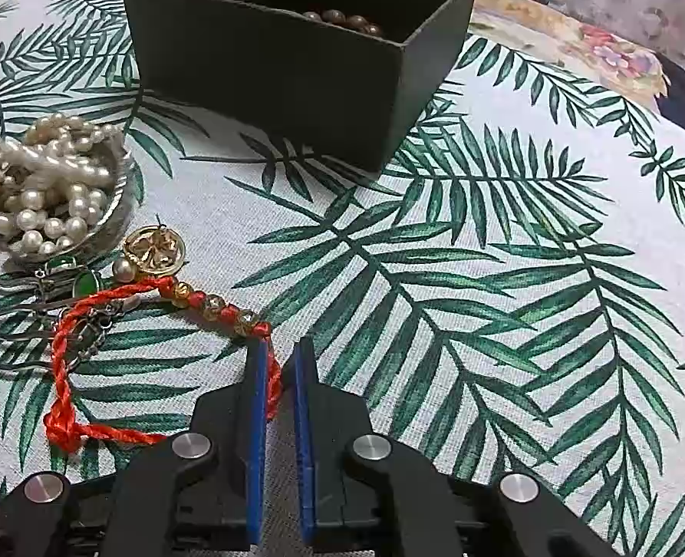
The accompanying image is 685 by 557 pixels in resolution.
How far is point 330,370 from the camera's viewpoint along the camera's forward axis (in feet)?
0.44

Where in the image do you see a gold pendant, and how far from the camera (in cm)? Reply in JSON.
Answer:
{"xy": [152, 250], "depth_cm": 14.5}

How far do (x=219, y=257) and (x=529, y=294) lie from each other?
0.350ft

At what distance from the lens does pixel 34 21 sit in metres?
0.25

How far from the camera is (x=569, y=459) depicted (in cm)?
12.4

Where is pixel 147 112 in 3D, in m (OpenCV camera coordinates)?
(-0.088, -0.075, 0.193)

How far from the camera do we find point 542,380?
138 millimetres

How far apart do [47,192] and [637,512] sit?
222mm

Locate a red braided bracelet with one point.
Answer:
[131,327]

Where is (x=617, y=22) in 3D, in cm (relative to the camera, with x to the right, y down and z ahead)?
(119.4, -101.4, 151.9)

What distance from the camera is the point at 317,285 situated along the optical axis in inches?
5.89

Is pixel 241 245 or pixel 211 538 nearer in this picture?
pixel 211 538

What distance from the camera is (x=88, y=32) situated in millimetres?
237

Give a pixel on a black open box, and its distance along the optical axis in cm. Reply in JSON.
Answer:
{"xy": [298, 57], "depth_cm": 15.3}

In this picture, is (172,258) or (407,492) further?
(172,258)

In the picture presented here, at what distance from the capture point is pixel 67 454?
107 mm

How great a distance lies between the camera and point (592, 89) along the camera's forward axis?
250 millimetres

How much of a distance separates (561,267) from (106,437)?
0.16 m

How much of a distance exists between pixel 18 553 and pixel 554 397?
0.14 m
